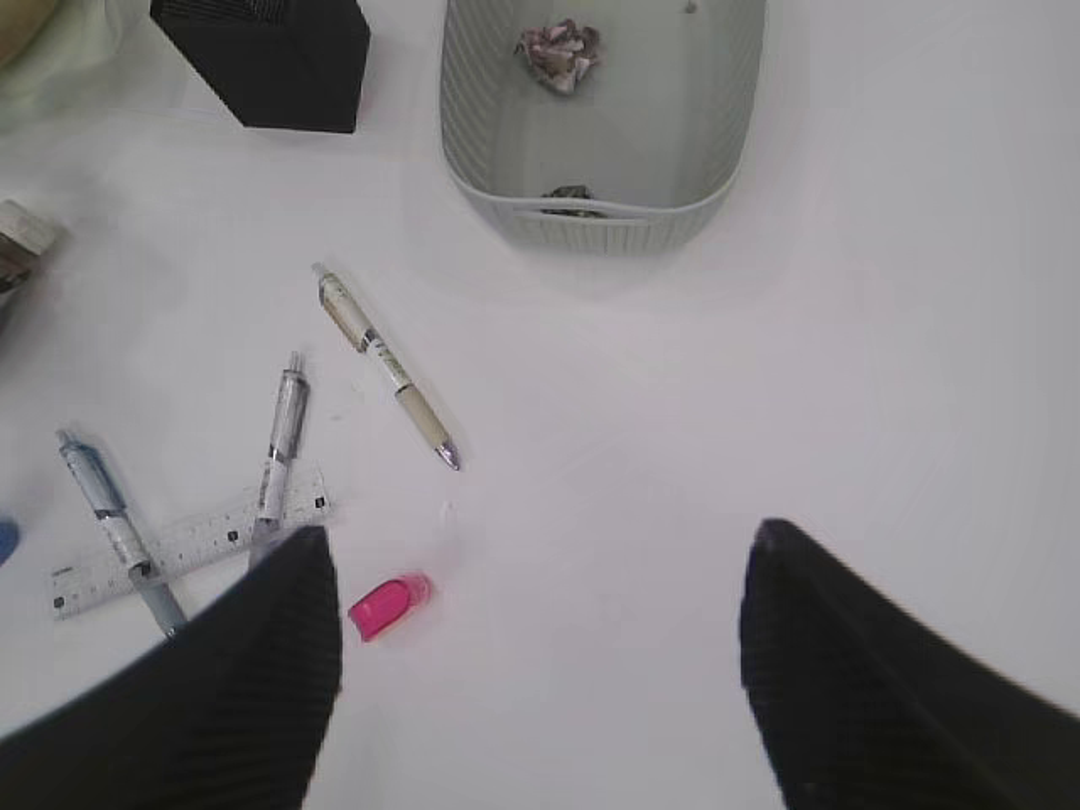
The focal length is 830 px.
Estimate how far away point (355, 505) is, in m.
0.460
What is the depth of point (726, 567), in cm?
43.5
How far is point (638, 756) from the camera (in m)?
0.419
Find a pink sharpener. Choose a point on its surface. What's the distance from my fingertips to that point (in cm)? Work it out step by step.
Where the fingertips would meet: pixel (535, 547), depth ≈ 12.1 cm
Pink sharpener: pixel (395, 598), depth ≈ 41.1 cm
Ahead = object depth - fingertip depth = 41.1 - 12.1 = 29.0 cm
Right of the fingertips ≈ -7.2 cm
Down from the fingertips ≈ 8.6 cm
Distance = √(ahead² + right² + down²) = √(29.0² + (-7.2)² + 8.6²) = 31.1 cm
